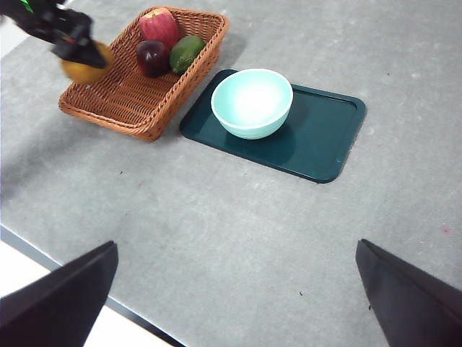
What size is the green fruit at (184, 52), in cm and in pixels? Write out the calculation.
True span ≈ 7.1 cm
Edge pixels: (172, 67), (198, 37)
Apparent span = √((198 - 172)² + (67 - 37)²) = 40 px
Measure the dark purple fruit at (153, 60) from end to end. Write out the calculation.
True span ≈ 6.1 cm
Edge pixels: (153, 40), (153, 76)
Apparent span = 76 - 40 = 36 px
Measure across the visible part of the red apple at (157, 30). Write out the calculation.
True span ≈ 6.4 cm
Edge pixels: (144, 38), (175, 22)
Apparent span = √((175 - 144)² + (38 - 22)²) = 35 px
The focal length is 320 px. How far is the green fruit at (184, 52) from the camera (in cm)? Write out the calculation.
Distance from the camera = focal length × true span / apparent span = 320 × 7.1 / 40 = 56.8 cm
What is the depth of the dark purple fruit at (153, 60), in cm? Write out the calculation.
Distance from the camera = focal length × true span / apparent span = 320 × 6.1 / 36 = 54.2 cm
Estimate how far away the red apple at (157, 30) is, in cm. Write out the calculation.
Distance from the camera = focal length × true span / apparent span = 320 × 6.4 / 35 = 58.5 cm
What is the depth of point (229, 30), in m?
0.671
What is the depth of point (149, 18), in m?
0.590
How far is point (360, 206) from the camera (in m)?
0.422
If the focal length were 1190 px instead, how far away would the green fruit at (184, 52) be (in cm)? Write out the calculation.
Distance from the camera = focal length × true span / apparent span = 1190 × 7.1 / 40 = 211.2 cm
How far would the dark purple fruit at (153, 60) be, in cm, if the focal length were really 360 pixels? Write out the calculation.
Distance from the camera = focal length × true span / apparent span = 360 × 6.1 / 36 = 61.0 cm
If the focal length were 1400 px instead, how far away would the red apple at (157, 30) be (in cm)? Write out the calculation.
Distance from the camera = focal length × true span / apparent span = 1400 × 6.4 / 35 = 256.0 cm
